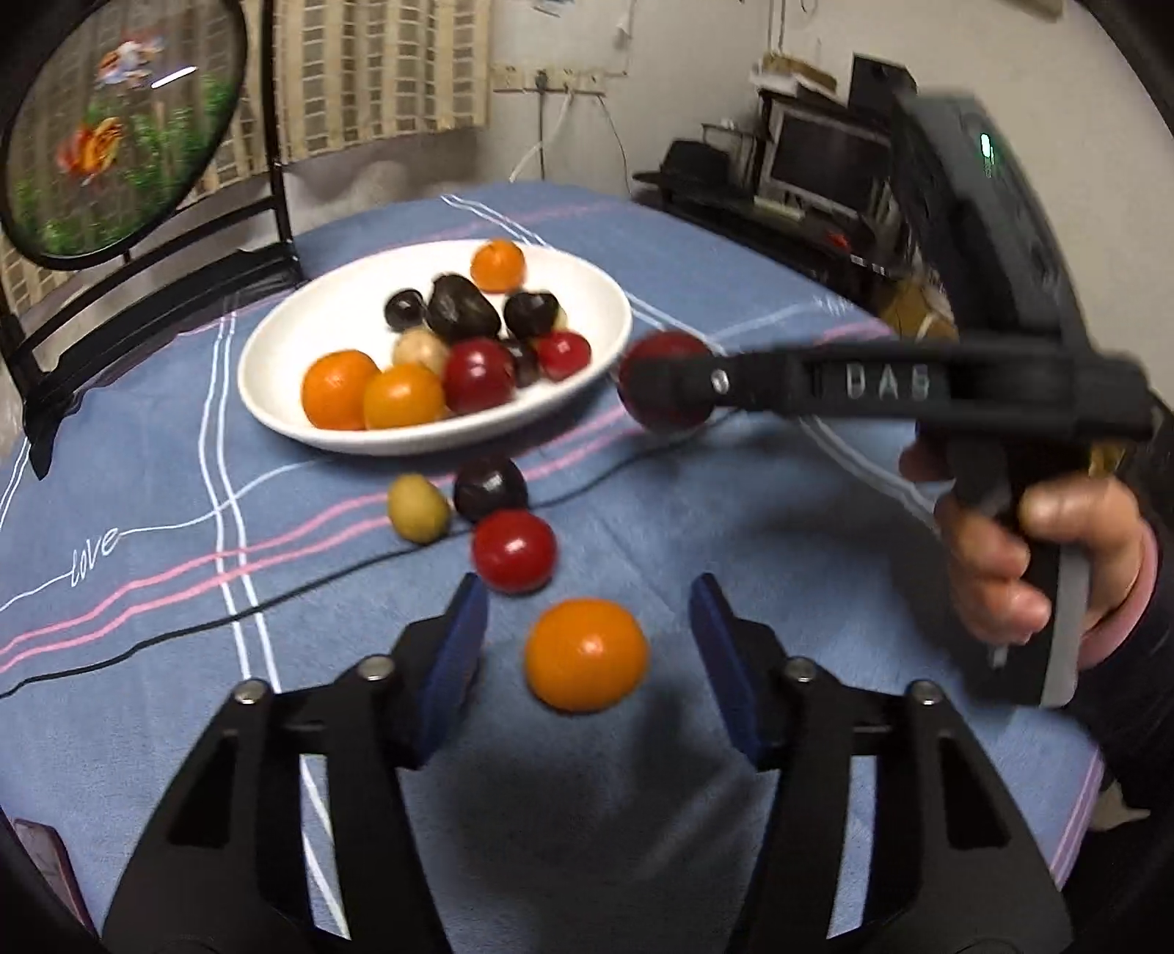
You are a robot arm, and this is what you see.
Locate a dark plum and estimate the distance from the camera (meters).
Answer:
[489, 489], 0.18 m
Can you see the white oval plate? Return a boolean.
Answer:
True
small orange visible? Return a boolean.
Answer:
True
